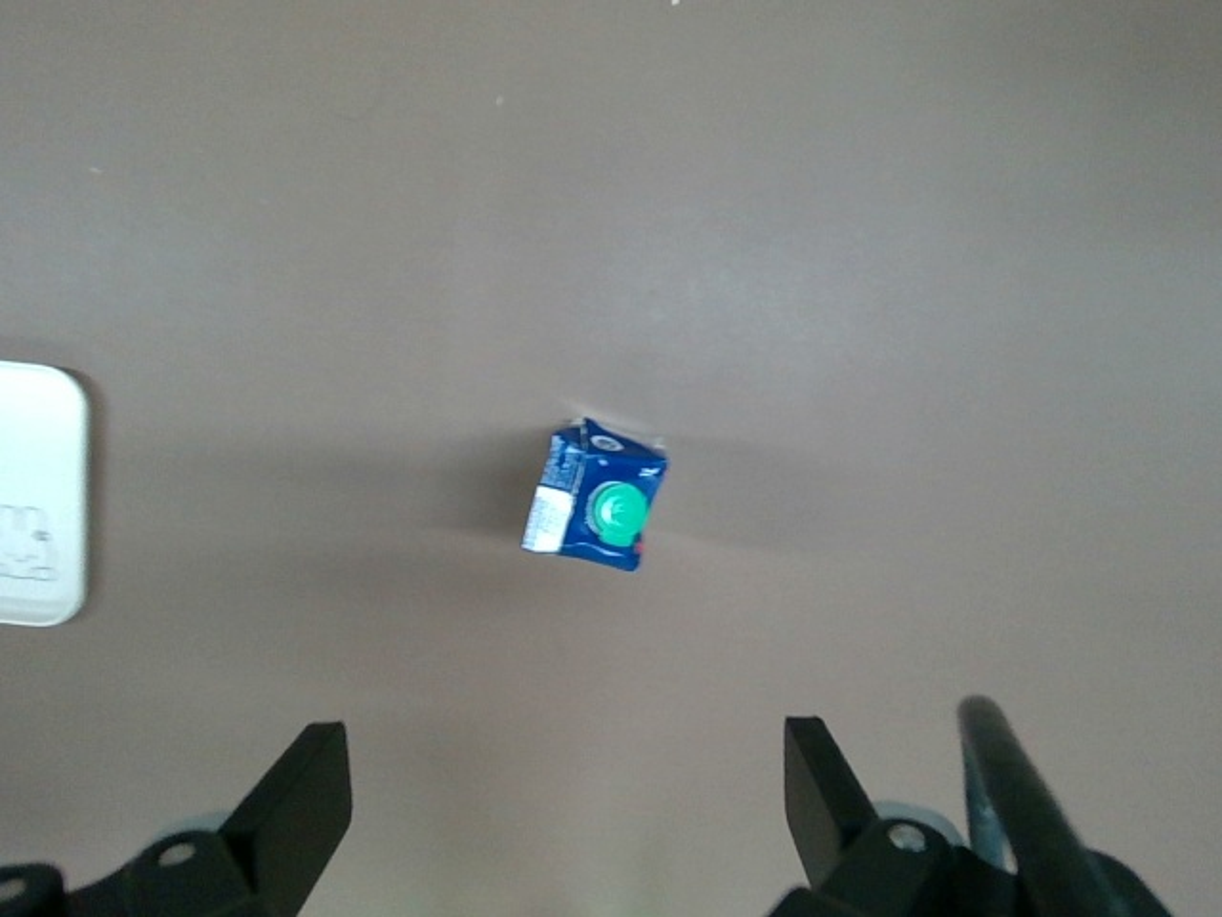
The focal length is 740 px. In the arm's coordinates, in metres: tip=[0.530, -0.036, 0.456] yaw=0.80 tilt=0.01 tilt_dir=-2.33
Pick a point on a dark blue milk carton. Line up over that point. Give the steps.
Dark blue milk carton: pixel (596, 491)
Going straight down, the gripper lands at: (598, 515)
Gap right in the image: about -0.001 m
Gap up in the image: about 0.013 m
Image right, in the arm's axes = (cos(yaw), sin(yaw)) = (cos(0.80), sin(0.80)) = (0.697, 0.717)
Image up, in the arm's axes = (-sin(yaw), cos(yaw)) = (-0.717, 0.697)
Move = gap right * image right + gap up * image up = -0.001 * (0.697, 0.717) + 0.013 * (-0.717, 0.697) = (-0.010, 0.008) m
New position = tip + move = (0.530, -0.036) + (-0.010, 0.008) = (0.520, -0.028) m
Length of the move = sqrt((-0.010)^2 + 0.008^2) = 0.013 m
Lined up to begin with (within 0.02 m)? 0.013 < 0.02, so yes
